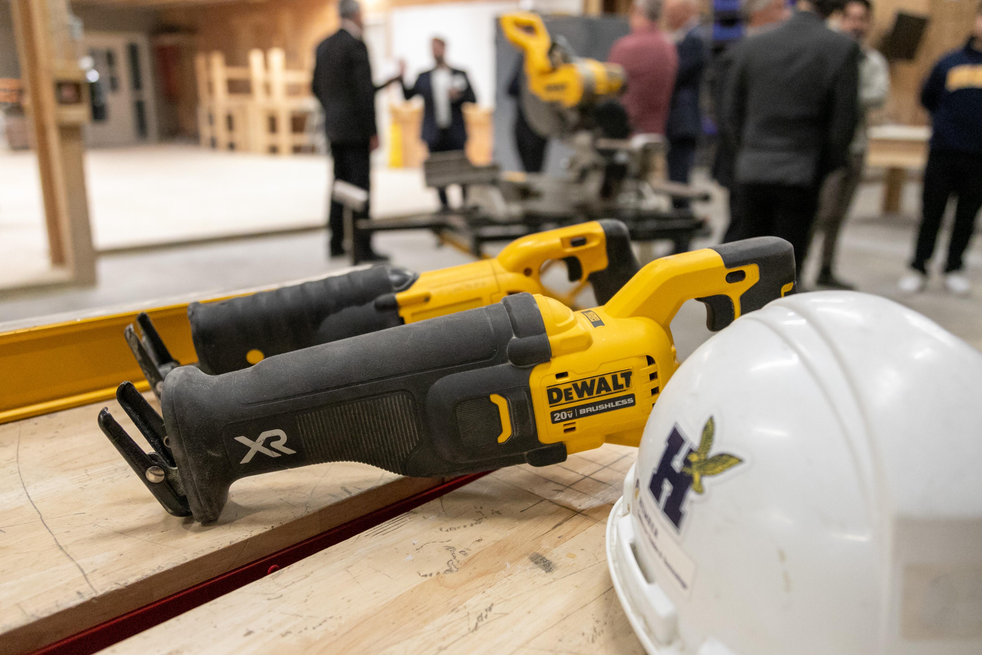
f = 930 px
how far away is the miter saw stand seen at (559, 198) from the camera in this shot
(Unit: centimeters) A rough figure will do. 357 centimeters
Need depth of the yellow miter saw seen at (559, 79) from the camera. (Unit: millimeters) 3312 millimeters
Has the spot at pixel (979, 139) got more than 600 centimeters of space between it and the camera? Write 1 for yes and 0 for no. 0
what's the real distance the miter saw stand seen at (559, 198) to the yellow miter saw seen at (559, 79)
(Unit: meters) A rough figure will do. 0.47 meters
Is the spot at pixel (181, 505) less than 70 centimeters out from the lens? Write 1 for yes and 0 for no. 0
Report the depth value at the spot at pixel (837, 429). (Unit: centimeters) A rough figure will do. 138 centimeters
